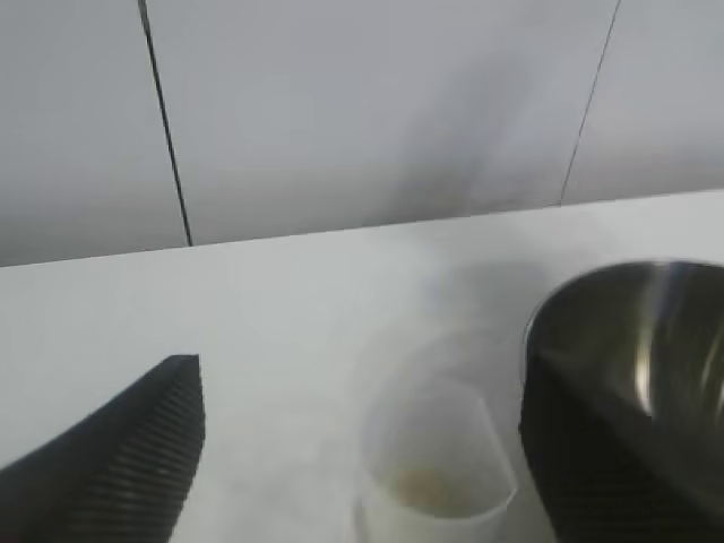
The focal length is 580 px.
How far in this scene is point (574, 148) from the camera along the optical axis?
0.576 meters

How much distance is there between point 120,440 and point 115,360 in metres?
0.317

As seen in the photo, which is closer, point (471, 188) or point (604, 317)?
point (604, 317)

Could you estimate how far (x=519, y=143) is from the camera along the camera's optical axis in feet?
1.827

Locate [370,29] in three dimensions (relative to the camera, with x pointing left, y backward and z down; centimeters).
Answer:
(-0.1, -45.7, -17.6)

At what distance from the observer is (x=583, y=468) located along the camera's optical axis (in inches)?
3.76

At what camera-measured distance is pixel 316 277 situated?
44.6 cm

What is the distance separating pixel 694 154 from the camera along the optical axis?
618mm

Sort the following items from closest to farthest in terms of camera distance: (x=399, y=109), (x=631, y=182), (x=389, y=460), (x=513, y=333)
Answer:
(x=389, y=460) → (x=513, y=333) → (x=399, y=109) → (x=631, y=182)

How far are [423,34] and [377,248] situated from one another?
175 mm

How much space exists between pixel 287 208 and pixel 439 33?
0.201m

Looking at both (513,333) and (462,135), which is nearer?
(513,333)

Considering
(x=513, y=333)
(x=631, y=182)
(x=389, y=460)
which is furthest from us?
(x=631, y=182)

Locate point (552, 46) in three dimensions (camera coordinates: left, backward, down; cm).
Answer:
(-15.6, -50.2, -17.9)

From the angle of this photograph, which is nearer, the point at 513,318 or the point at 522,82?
the point at 513,318

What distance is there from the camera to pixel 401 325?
1.346 ft

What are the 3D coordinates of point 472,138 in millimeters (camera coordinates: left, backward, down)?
(-95, -540, -109)

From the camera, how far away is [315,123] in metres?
0.494

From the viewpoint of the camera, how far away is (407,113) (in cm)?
50.9

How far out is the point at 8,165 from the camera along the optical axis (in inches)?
18.00

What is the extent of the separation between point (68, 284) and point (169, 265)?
70 mm

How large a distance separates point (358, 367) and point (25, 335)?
220 mm

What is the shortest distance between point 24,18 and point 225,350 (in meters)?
0.264
